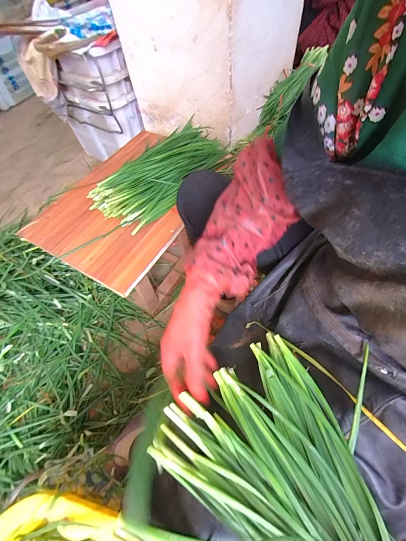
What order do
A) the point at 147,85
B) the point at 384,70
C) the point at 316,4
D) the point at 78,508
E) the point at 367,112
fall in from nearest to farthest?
the point at 384,70
the point at 367,112
the point at 78,508
the point at 147,85
the point at 316,4

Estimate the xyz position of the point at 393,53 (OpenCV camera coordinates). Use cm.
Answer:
(13.6, -15.5, 18.0)

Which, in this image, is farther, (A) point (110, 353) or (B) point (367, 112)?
(A) point (110, 353)

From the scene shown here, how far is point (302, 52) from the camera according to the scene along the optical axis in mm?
1194

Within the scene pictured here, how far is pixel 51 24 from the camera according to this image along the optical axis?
793 mm

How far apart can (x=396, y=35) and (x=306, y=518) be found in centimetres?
41.0

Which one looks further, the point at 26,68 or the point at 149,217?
the point at 26,68

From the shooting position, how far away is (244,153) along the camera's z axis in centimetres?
35.0

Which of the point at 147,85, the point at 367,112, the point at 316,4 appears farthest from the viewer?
the point at 316,4

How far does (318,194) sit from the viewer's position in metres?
0.288

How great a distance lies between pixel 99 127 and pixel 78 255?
0.651m

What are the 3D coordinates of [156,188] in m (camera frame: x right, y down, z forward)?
(-0.123, -0.216, 0.665)

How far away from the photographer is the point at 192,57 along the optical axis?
0.739 m

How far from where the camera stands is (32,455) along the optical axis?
584 millimetres

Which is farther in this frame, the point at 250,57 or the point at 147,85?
the point at 147,85

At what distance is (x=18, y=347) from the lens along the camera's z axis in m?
0.699

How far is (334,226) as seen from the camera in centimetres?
27.7

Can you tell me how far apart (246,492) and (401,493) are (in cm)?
16.6

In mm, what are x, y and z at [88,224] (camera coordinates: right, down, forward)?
(-305, -122, 672)

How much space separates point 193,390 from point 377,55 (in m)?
0.368

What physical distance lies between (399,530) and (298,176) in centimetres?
39.8

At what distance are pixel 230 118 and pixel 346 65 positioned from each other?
0.692 m

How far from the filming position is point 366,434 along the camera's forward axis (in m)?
0.295
